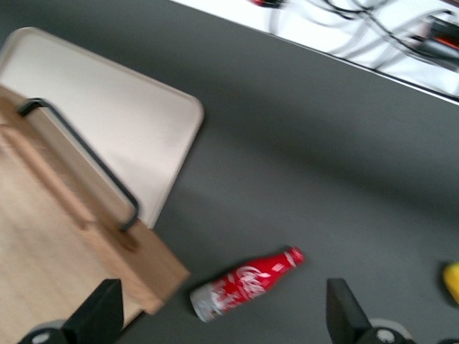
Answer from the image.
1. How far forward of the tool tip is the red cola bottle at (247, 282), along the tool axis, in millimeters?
~371 millimeters
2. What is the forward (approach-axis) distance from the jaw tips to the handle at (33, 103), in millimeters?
~209 millimeters
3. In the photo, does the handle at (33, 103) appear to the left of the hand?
yes
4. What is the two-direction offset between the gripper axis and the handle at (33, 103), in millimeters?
205 millimeters left and 92 millimeters up
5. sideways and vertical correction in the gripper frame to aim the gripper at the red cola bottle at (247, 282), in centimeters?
1.6 centimeters right and 17.9 centimeters down
